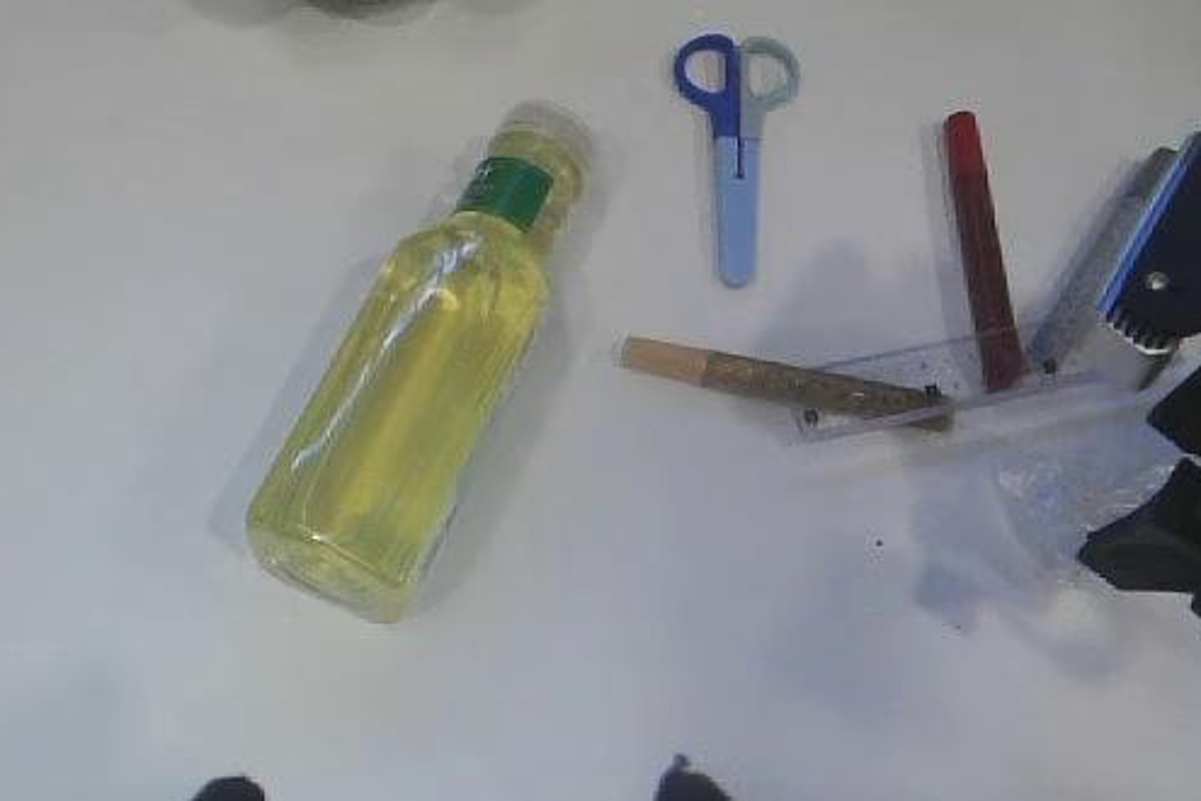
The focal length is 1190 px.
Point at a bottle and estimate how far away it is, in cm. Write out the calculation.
Pixel: (357, 496)
Edges: (356, 316), (507, 384)
Apparent size = √((507 − 356)² + (384 − 316)²) = 166 px
Physical size ≈ 5.7 cm
Depth = focal length × physical size ÷ apparent size = 1190 × 5.7 ÷ 166 = 40.9 cm
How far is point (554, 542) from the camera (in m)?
0.447
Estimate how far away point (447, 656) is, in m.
0.430
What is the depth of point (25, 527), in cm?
43.9
